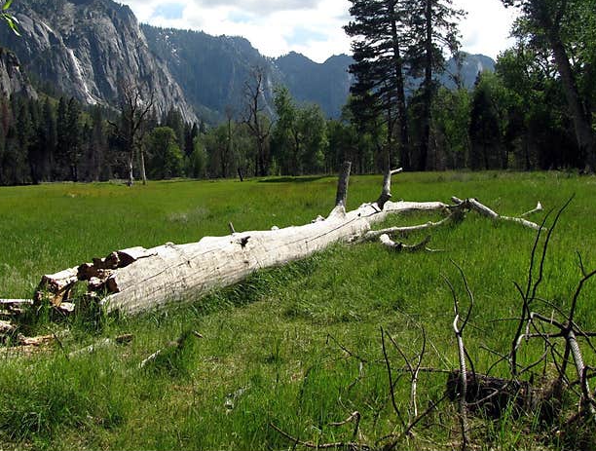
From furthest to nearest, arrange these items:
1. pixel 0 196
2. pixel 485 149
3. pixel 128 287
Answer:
pixel 485 149 > pixel 0 196 > pixel 128 287

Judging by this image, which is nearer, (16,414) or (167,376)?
(16,414)

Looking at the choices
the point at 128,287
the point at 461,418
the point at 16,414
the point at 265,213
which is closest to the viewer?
the point at 461,418

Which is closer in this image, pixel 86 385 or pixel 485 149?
pixel 86 385

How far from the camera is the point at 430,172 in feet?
91.9

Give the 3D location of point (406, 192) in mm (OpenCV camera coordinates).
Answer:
(3953, -1240, 17991)

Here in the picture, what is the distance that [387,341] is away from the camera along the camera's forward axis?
5.00 m

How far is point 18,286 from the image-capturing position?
23.2ft

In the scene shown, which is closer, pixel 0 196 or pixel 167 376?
pixel 167 376

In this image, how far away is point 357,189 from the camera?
69.4ft

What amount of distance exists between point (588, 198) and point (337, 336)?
35.0ft

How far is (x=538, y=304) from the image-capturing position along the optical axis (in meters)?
5.59

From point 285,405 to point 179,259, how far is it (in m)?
3.42

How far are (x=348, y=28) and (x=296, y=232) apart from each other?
1377 inches

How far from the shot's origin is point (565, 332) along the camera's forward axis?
288 cm

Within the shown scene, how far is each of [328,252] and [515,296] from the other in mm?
3549

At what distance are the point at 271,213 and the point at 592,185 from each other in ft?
33.6

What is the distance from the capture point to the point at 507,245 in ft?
26.4

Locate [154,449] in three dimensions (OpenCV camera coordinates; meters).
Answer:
(-0.87, 1.34, 2.97)

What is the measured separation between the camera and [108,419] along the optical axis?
134 inches

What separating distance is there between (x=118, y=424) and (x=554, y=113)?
47.3 meters

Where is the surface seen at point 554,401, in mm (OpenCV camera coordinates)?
(1614, 1106, 3237)

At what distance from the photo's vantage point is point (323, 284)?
7.20 metres
